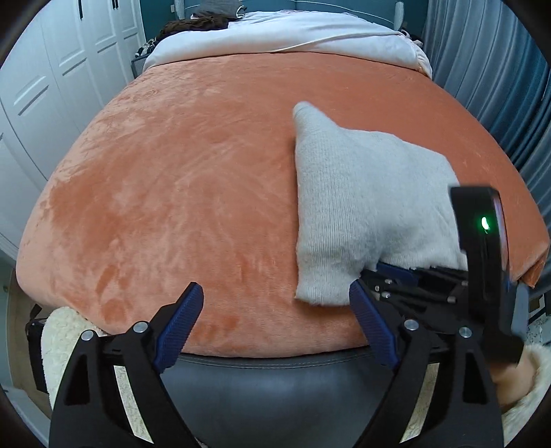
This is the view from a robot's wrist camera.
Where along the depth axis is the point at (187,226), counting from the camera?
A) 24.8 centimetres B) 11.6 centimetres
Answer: A
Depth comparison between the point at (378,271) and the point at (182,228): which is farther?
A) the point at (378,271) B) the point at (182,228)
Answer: B
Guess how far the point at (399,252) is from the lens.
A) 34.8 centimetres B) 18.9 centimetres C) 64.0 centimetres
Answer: B
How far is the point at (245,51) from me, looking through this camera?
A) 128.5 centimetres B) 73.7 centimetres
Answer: B
